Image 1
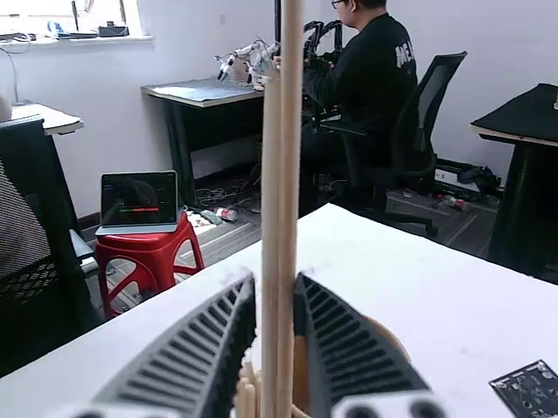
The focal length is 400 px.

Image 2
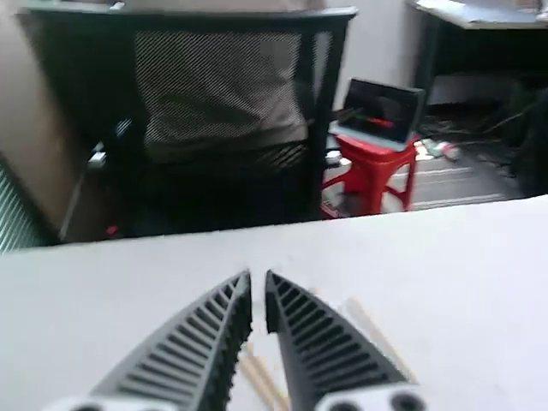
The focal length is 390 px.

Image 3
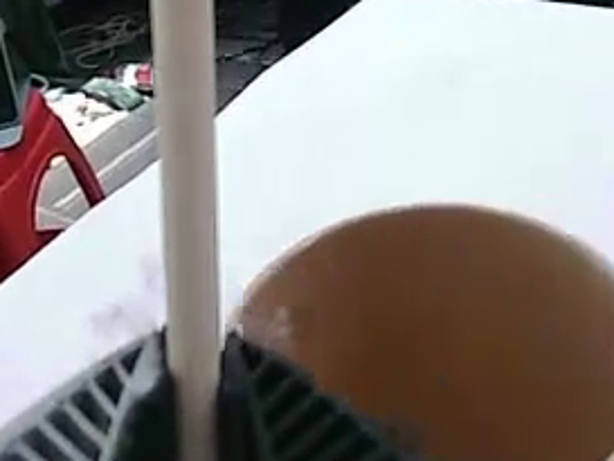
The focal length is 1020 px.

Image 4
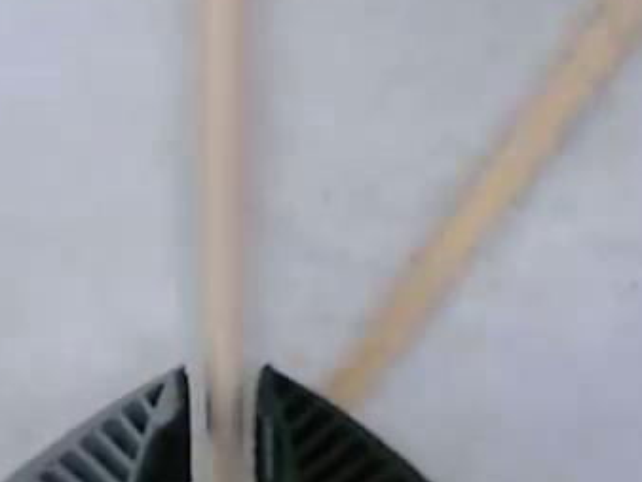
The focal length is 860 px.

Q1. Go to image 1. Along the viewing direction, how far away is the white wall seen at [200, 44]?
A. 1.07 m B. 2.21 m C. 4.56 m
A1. B. 2.21 m

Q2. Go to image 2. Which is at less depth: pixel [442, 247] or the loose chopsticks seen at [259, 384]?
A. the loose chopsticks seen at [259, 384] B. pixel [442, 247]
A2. A. the loose chopsticks seen at [259, 384]

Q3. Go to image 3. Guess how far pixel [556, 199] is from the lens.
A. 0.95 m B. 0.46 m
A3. B. 0.46 m

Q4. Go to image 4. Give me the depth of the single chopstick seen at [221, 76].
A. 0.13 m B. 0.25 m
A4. A. 0.13 m

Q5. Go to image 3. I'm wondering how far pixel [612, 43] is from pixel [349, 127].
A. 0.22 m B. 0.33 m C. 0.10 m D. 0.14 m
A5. D. 0.14 m

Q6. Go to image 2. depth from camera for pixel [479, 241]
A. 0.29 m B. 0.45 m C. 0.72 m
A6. B. 0.45 m

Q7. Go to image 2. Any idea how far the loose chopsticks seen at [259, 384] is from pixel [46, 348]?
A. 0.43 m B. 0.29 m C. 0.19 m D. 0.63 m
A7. C. 0.19 m

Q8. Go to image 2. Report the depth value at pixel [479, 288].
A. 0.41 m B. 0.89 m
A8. A. 0.41 m

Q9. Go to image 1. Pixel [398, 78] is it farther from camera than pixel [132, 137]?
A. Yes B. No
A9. B. No

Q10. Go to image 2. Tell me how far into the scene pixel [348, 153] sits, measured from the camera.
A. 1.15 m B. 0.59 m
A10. A. 1.15 m

